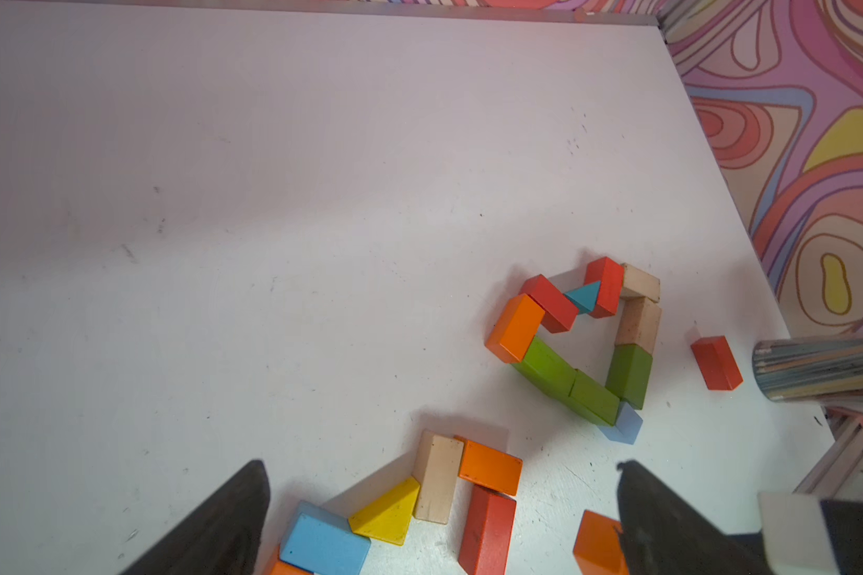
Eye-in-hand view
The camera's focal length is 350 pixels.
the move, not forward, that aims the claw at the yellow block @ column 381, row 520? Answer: Left by 4.2 centimeters; down by 18.3 centimeters
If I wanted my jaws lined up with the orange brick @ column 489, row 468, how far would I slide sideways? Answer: Right by 4.5 centimeters
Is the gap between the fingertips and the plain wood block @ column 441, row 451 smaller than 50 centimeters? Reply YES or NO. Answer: YES
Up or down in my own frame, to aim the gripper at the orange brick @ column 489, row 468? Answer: Down
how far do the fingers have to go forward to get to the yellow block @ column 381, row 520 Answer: 9.8 centimeters
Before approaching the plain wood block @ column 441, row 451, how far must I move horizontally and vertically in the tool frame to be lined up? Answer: Right by 0.3 centimeters; down by 16.3 centimeters
